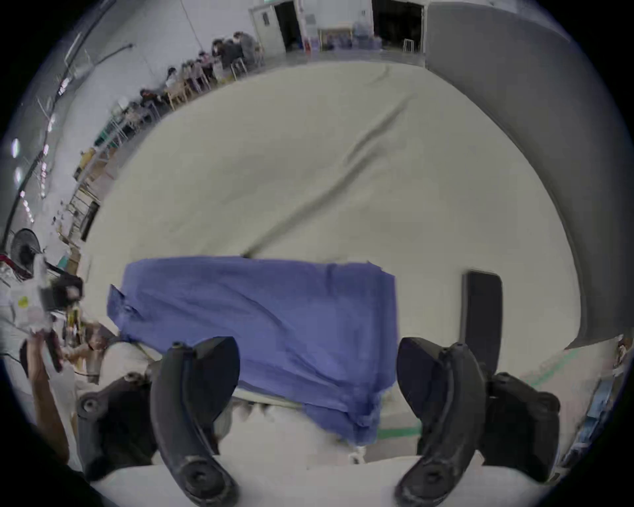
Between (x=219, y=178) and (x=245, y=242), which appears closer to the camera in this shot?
(x=245, y=242)

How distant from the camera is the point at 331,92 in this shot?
475 millimetres

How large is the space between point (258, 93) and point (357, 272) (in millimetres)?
847

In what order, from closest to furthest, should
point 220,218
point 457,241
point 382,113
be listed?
1. point 457,241
2. point 220,218
3. point 382,113

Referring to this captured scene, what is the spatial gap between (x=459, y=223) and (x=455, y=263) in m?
0.070

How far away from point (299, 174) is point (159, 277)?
33.8 centimetres

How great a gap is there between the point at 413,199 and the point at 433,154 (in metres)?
0.149

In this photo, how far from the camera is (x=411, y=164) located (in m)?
0.298

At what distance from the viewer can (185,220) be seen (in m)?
0.334

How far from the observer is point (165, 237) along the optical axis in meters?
0.327

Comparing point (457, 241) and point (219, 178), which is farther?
point (219, 178)

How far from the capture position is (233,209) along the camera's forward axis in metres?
0.315

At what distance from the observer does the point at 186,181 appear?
1.289ft

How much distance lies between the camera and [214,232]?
303mm

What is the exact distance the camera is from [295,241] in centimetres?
26.9

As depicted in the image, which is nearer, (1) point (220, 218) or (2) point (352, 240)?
(2) point (352, 240)

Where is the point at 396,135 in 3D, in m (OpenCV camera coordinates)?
(0.176, -0.260, 0.337)

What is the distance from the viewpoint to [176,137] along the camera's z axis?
575mm

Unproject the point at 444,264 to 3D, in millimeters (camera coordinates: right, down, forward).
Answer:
(184, 16, 231)

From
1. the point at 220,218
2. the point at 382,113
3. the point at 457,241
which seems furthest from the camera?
the point at 382,113

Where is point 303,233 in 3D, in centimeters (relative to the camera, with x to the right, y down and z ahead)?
(-1.9, -2.9, 27.2)

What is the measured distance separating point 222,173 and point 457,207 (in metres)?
0.478

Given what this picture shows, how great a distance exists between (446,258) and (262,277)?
0.270 meters
